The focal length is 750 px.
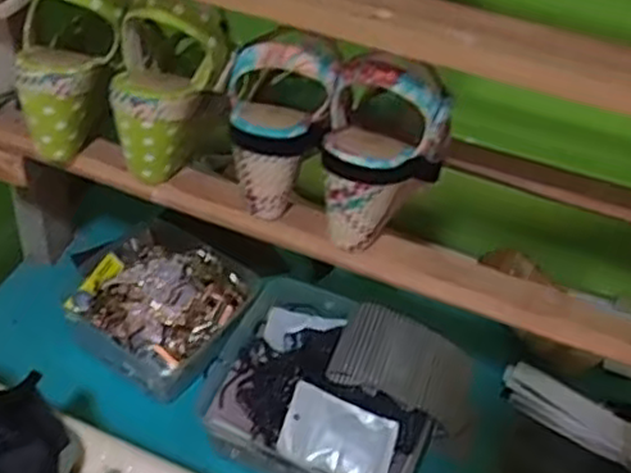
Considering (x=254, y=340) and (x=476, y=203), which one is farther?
(x=476, y=203)

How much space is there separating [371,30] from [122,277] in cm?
42.0

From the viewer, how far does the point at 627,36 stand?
73.1 centimetres

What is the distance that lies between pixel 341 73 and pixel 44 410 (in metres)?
0.32

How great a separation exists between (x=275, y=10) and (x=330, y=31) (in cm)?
3.7

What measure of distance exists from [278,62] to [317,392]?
31.0cm

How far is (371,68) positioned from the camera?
49.4 centimetres

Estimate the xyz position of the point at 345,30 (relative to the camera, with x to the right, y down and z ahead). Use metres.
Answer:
(0.018, -0.125, 0.450)

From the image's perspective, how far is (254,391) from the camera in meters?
0.70

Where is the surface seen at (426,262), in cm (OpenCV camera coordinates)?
(8.2, 1.9, 56.8)

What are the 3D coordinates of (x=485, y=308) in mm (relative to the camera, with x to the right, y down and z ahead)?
(123, 52, 558)

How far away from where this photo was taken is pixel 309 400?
0.67 metres

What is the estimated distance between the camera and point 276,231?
0.58m

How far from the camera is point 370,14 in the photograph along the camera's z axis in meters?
0.45

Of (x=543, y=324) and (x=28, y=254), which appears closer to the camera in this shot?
(x=543, y=324)

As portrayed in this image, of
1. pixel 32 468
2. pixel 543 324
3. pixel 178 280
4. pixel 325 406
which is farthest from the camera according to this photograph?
pixel 178 280

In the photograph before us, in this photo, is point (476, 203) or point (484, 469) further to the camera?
point (476, 203)

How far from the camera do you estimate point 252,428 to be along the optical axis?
672mm

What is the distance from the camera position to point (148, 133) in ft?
1.81

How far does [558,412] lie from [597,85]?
42.5 centimetres

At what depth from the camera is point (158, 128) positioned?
54.9 cm

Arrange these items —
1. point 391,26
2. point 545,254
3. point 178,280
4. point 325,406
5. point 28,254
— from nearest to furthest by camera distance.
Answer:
point 391,26 < point 325,406 < point 178,280 < point 28,254 < point 545,254

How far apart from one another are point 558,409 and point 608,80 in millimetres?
423
